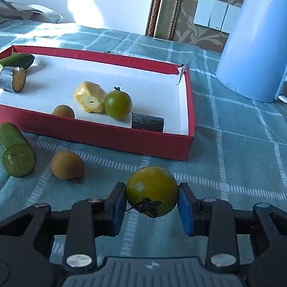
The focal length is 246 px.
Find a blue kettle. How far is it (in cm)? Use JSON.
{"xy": [265, 42], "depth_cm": 40.4}
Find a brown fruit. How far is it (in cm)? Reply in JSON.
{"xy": [67, 165], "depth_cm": 20.9}
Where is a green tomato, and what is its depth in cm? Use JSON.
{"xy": [152, 186], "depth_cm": 13.2}
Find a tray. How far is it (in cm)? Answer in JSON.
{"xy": [75, 127], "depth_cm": 24.6}
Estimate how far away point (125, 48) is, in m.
0.530
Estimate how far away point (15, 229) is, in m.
0.072
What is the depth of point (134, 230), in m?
0.195
